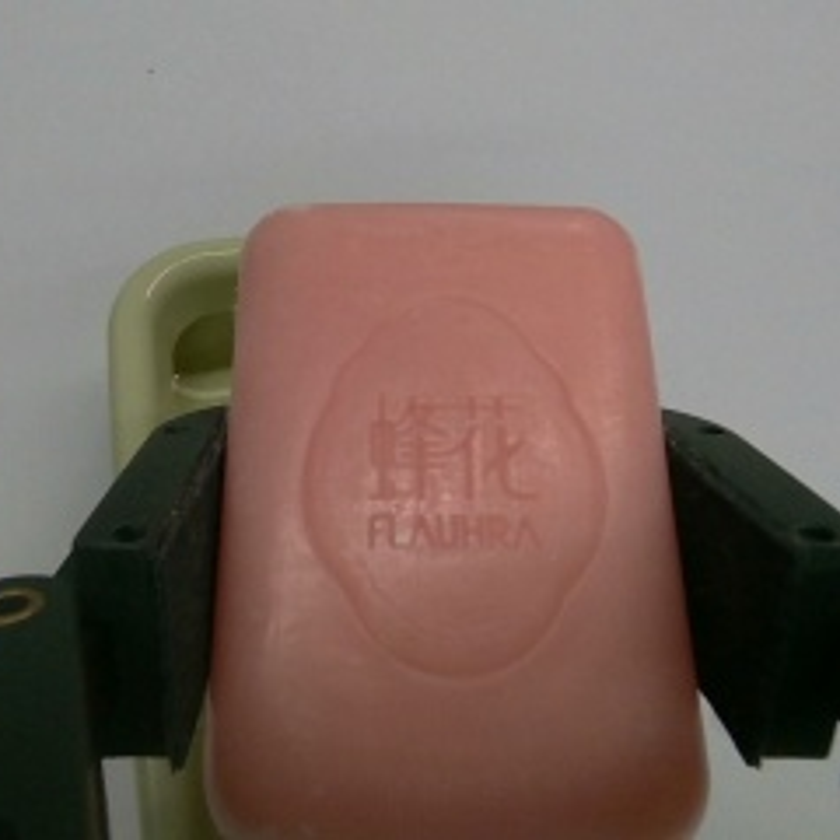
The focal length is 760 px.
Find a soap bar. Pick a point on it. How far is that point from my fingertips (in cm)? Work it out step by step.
Where the fingertips would meet: pixel (418, 470), depth ≈ 11.4 cm
Soap bar: pixel (453, 698), depth ≈ 7.4 cm
Ahead = object depth - fingertip depth = 7.4 - 11.4 = -4.0 cm
Right of the fingertips ≈ 0.0 cm
Down from the fingertips ≈ 2.0 cm
Straight-line distance = √(ahead² + right² + down²) = √((-4.0)² + 0.0² + 2.0²) = 4.5 cm
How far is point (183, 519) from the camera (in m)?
0.07
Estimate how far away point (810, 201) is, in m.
0.21
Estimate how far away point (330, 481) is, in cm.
8.1
